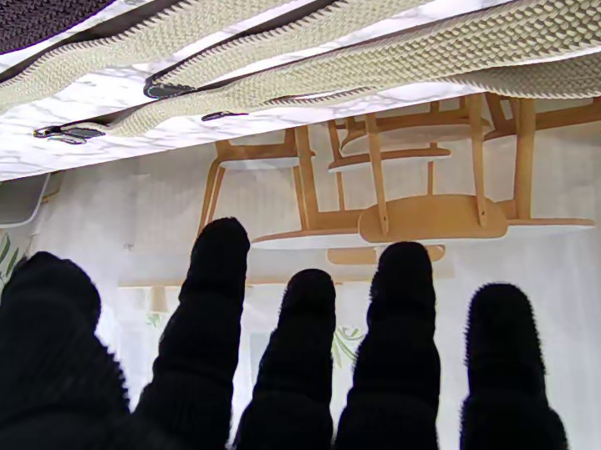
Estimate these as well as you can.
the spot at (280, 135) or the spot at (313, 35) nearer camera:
the spot at (313, 35)
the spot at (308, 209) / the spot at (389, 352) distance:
51.1 cm
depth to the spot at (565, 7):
23.7 cm
